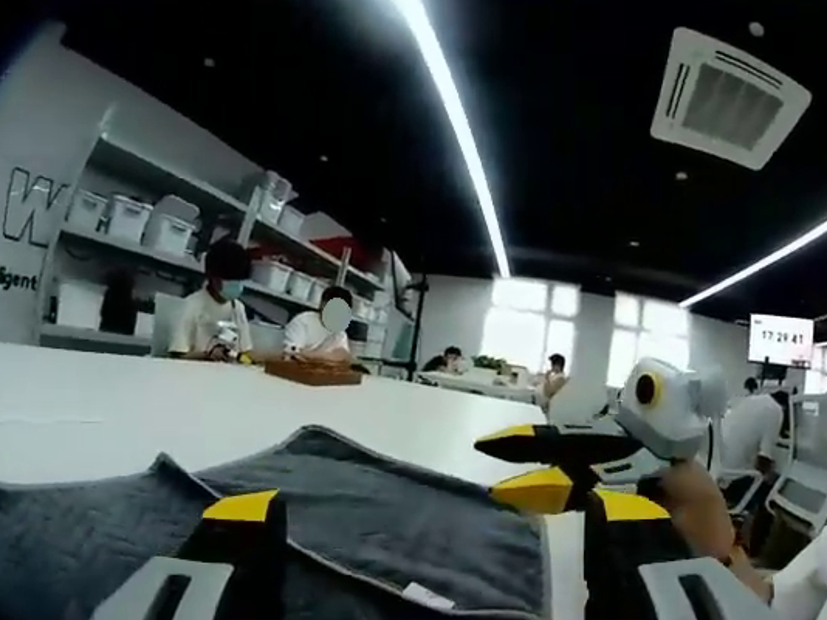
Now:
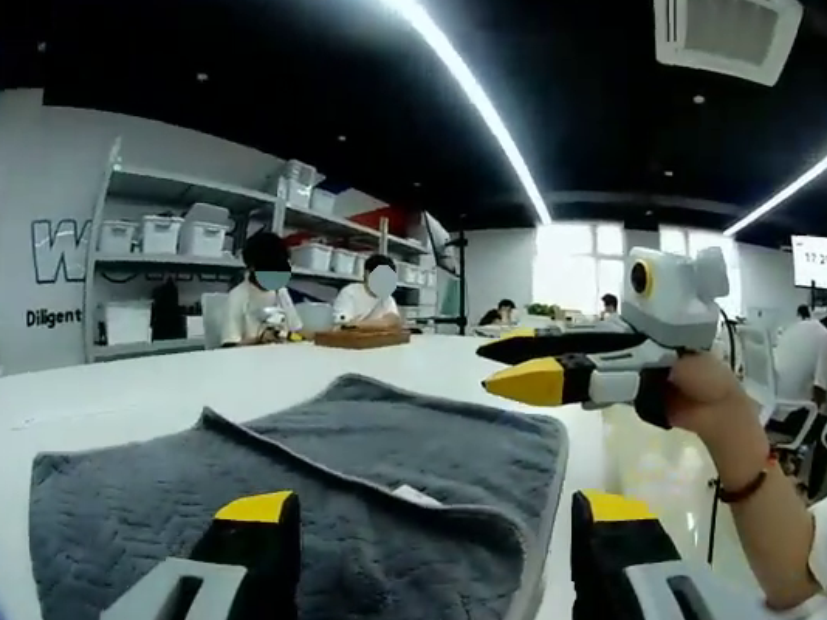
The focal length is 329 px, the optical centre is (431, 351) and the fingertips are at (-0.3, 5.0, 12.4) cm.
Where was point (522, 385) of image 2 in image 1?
[527, 495]
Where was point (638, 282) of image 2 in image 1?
[644, 394]
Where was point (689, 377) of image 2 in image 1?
[677, 483]
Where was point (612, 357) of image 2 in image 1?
[613, 468]
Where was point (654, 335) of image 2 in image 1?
[651, 445]
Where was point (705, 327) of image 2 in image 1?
[698, 439]
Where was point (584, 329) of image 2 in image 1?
[582, 429]
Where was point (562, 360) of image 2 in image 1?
[566, 470]
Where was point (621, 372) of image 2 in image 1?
[622, 485]
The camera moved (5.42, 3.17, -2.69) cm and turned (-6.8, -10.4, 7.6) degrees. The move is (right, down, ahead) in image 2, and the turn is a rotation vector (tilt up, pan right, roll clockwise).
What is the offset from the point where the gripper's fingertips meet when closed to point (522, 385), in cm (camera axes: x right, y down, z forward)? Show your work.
Same point in image 1: (527, 495)
Lens distortion: too large to triangulate
Estimated depth ≈ 19.3 cm
Right of the camera ≈ 5.5 cm
Down from the camera ≈ 2.1 cm
Offset = (right, down, depth) - fingertips = (5.5, 2.1, 19.3) - (-0.3, 5.0, 12.4) = (5.8, -2.9, 6.9) cm
Between the fingers? no
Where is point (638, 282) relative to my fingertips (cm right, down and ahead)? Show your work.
Same point in image 1: (644, 394)
Lens distortion: too large to triangulate
Estimated depth ≈ 20.0 cm
Right of the camera ≈ 15.0 cm
Down from the camera ≈ -4.9 cm
Offset = (right, down, depth) - fingertips = (15.0, -4.9, 20.0) - (-0.3, 5.0, 12.4) = (15.3, -9.9, 7.6) cm
Between the fingers? no
